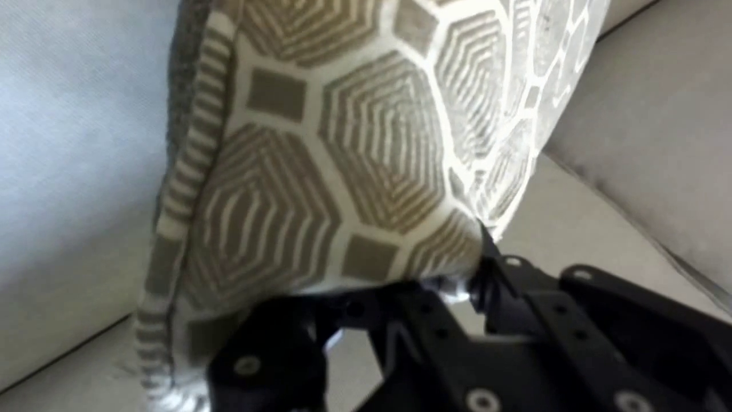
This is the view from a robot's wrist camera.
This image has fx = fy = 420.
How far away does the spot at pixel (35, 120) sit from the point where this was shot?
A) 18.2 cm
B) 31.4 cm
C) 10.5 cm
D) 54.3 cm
B
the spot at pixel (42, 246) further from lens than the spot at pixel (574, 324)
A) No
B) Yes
B
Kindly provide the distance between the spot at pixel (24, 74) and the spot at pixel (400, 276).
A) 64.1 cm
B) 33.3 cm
B
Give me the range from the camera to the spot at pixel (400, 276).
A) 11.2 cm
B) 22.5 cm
A
